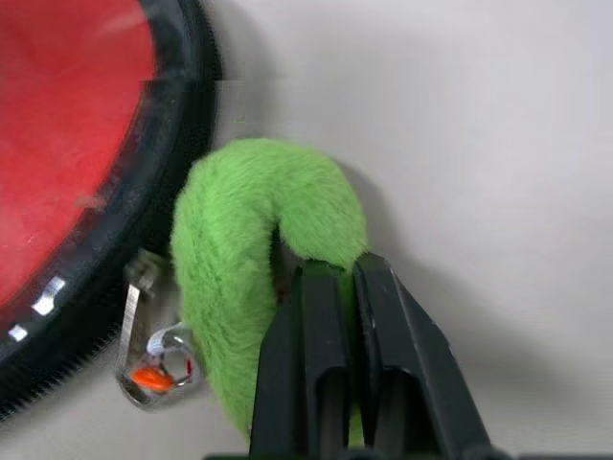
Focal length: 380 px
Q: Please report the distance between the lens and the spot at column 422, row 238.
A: 109 mm
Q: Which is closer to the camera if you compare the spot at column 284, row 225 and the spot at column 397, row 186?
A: the spot at column 284, row 225
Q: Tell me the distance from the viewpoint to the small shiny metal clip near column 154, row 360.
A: 96 mm
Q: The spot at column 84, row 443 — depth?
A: 96 mm
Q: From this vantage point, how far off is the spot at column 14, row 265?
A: 106 mm
